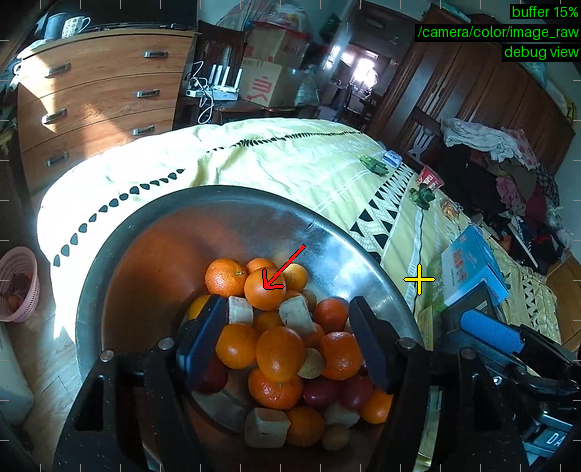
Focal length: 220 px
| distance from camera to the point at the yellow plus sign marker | 382 mm |
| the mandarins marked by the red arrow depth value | 176 mm |
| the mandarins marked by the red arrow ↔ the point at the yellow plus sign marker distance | 344 mm |
